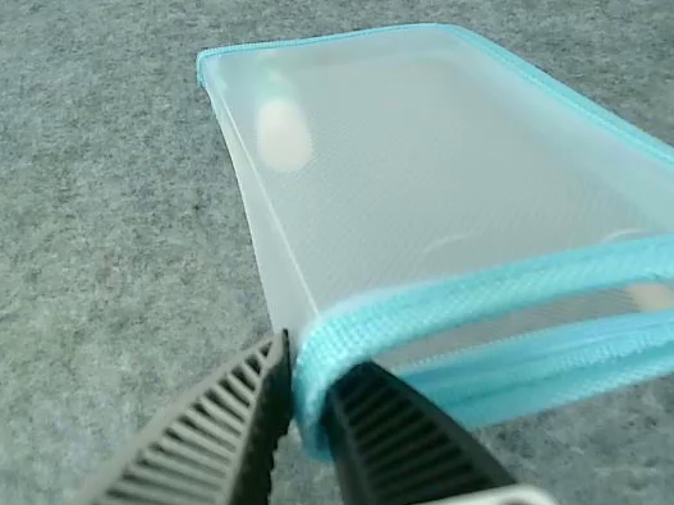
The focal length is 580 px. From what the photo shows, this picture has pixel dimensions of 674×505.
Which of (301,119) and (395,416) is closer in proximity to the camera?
(395,416)

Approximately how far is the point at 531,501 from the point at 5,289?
8.40 inches

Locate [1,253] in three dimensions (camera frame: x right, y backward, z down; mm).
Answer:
(-132, -233, 1)

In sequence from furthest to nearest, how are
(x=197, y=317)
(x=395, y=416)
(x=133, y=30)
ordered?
(x=133, y=30)
(x=197, y=317)
(x=395, y=416)

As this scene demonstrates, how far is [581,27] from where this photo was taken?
0.252m

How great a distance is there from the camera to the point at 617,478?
0.167 meters

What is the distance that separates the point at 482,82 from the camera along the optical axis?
24.5cm

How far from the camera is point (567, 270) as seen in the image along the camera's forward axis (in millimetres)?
123

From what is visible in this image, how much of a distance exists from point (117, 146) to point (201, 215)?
0.186ft

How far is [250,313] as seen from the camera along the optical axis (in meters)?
0.207

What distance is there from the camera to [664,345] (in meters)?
0.144

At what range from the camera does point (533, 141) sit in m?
0.217

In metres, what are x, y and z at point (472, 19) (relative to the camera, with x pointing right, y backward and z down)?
(0.065, -0.274, -0.111)

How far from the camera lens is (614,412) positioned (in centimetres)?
17.5

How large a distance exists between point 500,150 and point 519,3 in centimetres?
9.8

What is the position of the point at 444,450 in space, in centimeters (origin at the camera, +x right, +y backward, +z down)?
(1.7, -9.1, 3.1)

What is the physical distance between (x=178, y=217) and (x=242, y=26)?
117 mm

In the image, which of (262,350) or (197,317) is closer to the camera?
(262,350)

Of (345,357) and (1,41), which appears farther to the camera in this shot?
(1,41)

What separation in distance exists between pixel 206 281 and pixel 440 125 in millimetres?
109

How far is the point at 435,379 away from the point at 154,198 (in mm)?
148

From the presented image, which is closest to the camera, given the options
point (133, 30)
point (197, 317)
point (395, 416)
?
point (395, 416)

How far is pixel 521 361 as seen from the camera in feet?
0.468
